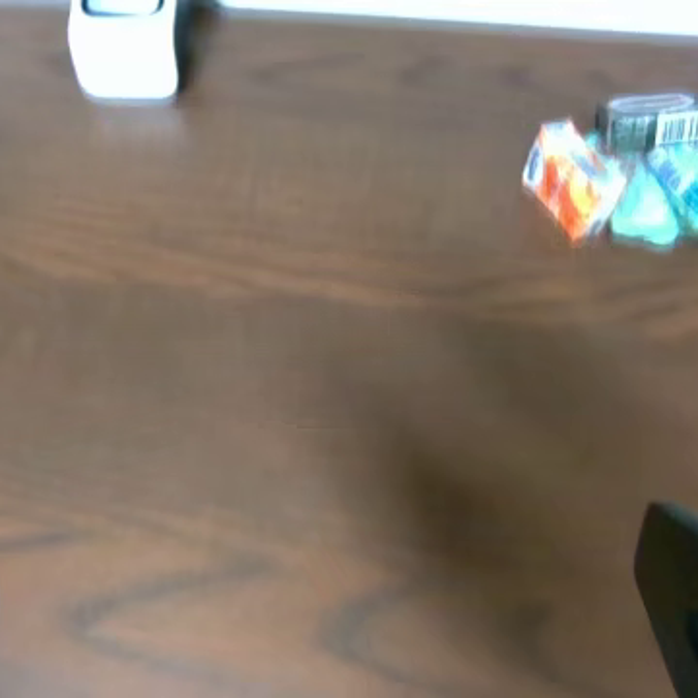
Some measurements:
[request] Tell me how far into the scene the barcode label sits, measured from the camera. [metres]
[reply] approximately 0.421 meters
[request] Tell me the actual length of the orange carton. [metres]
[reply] approximately 0.072 meters
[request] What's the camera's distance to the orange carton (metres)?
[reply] approximately 0.434 meters
